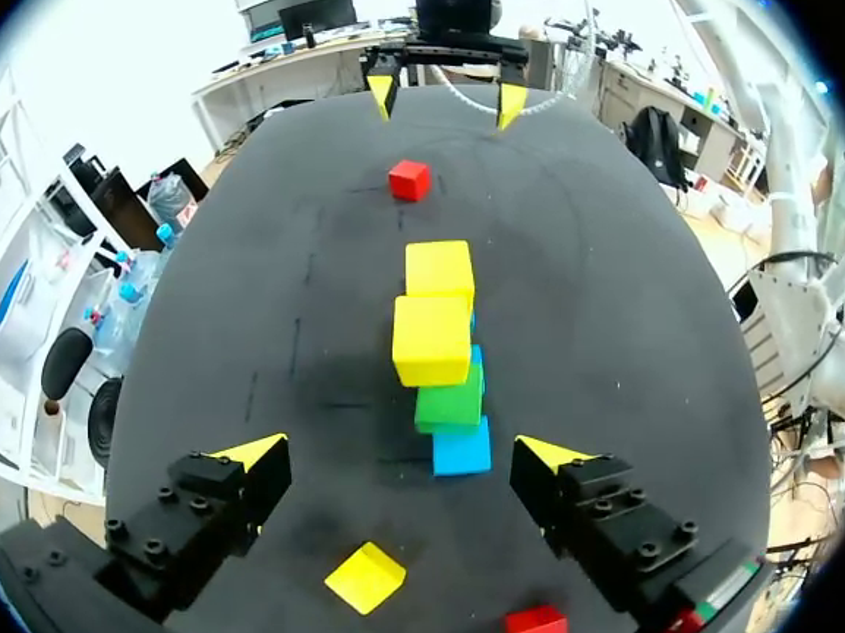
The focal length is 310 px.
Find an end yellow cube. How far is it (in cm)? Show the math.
Pixel: (438, 268)
Endpoints: (406, 276), (472, 276)
Apparent span = 472 − 406 = 66 px
Actual span ≈ 2.9 cm
Depth = focal length × actual span / apparent span = 310 × 2.9 / 66 = 13.6 cm
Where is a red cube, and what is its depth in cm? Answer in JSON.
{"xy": [409, 178], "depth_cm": 27.3}
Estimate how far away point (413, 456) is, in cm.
18.1
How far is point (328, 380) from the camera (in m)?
0.21
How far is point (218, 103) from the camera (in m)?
1.93
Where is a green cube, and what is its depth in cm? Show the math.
Pixel: (445, 408)
Endpoints: (418, 397), (481, 397)
Apparent span = 481 − 418 = 63 px
Actual span ≈ 2.9 cm
Depth = focal length × actual span / apparent span = 310 × 2.9 / 63 = 14.3 cm
